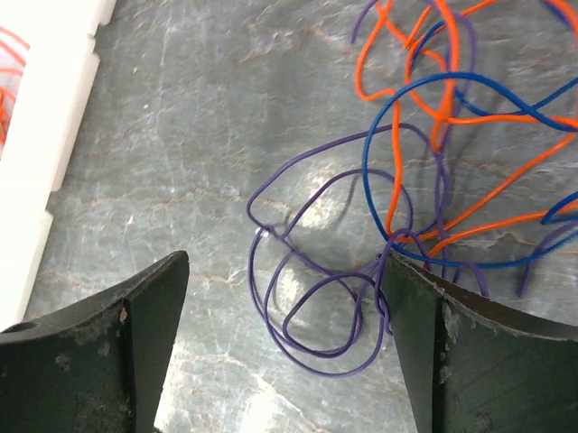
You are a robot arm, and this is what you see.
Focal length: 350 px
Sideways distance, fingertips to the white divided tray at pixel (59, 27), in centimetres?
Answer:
Left by 12.1 cm.
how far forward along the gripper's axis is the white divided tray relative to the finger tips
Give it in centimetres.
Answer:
12.1 cm.
